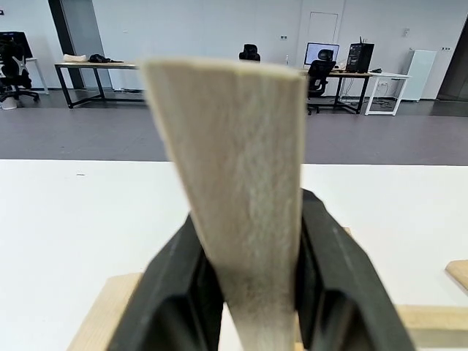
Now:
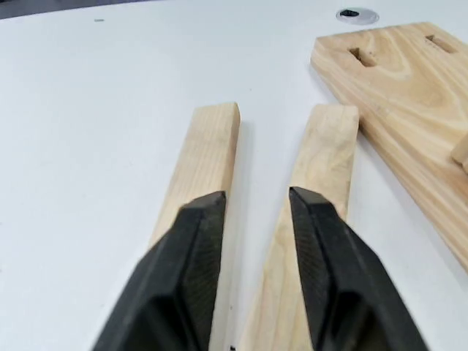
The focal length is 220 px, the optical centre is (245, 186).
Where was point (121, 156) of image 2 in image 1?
[21, 298]
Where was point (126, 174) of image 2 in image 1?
[18, 316]
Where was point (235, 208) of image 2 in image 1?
out of view
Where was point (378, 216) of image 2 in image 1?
out of view
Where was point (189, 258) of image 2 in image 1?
on the gripper
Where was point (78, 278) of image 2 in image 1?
out of view
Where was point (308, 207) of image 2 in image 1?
on the gripper
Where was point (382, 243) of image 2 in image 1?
out of view
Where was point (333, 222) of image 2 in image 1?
on the gripper
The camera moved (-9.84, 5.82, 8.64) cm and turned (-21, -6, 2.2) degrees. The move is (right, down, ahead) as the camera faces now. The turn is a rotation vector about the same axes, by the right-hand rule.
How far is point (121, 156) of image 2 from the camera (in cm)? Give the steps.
Match in image 1: (21, 298)
Lens distortion: small
Corrected for the turn = (21, 298) rotated by (21, 6, -2.2) degrees = (85, 210)
Disparity in y = 210 - 156 = 54 px
Pixels from centre = 210 - 186 = 24 px
Depth = (focal length * move down - pixels from centre * move ahead) / disparity = (220 * 5.82 - 24 * 8.64) / 54 = (1280.4 - 207.36) / 54 = 1073.04 / 54 = 19.9 cm
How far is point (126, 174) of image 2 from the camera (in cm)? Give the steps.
Match in image 1: (18, 316)
Lens distortion: too large to triangulate
Depth by eye: about 18.4 cm
